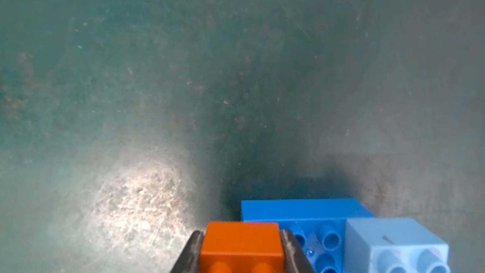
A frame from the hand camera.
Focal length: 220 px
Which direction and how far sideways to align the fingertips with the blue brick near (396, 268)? right by 6.2 cm
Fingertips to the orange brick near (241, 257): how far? 2.5 cm
